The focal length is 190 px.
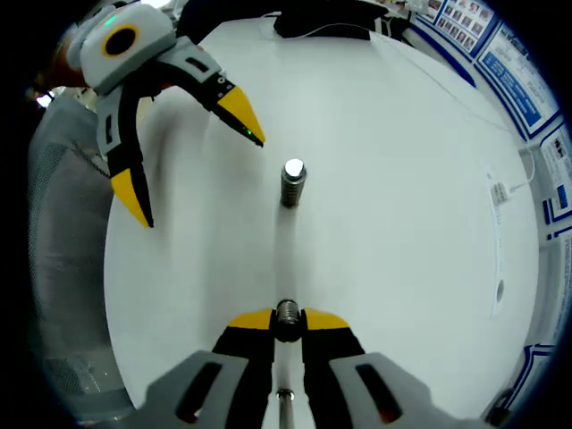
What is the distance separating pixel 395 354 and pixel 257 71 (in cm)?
38.5

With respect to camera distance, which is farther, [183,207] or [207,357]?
[183,207]

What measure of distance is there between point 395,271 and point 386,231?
0.038m

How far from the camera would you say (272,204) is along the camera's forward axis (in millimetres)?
160

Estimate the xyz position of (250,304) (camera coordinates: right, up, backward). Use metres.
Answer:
(-0.032, -0.068, -0.140)

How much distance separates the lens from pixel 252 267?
0.484 feet

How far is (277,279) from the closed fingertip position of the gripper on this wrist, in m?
0.029

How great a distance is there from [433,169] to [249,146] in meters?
0.221

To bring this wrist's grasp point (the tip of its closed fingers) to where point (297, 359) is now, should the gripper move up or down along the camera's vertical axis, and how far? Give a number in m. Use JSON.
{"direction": "down", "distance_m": 0.058}

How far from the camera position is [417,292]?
147 mm

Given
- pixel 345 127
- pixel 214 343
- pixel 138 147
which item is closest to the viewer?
pixel 138 147

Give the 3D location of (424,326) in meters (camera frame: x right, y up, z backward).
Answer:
(0.145, -0.113, -0.139)

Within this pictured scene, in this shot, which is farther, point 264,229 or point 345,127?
point 345,127

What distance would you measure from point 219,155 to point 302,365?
0.689ft

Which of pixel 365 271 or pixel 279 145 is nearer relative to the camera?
pixel 365 271

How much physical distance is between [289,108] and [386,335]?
0.258 meters

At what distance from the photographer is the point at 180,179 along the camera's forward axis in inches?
6.38

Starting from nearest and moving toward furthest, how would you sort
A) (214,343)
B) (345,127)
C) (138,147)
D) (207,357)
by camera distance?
(207,357)
(138,147)
(214,343)
(345,127)

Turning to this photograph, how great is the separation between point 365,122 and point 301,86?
0.094 meters

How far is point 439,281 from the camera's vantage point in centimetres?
15.0

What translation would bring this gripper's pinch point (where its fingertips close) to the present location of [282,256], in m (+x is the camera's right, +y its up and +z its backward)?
(-0.010, 0.033, -0.025)

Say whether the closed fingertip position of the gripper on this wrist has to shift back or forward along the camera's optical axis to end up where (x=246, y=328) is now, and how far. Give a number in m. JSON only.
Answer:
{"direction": "back", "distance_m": 0.049}

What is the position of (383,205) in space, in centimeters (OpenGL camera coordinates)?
(9.0, 1.5, -16.5)

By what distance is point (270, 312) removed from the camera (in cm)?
10.2

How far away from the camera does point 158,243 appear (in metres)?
0.147

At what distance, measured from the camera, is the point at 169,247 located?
0.482 ft

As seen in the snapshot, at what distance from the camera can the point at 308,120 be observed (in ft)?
0.601
